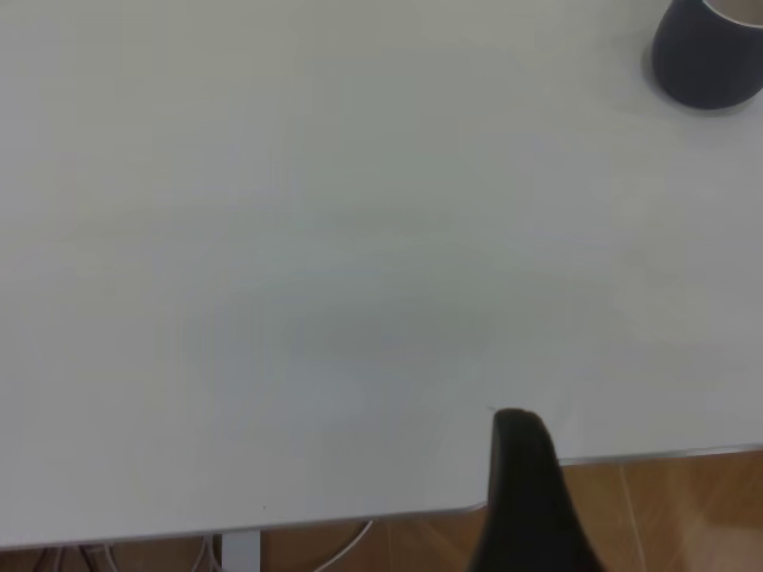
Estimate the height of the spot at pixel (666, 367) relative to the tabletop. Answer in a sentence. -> The spot at pixel (666, 367) is 0.0 cm above the tabletop.
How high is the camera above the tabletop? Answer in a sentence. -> The lens's height over the tabletop is 41.5 cm.
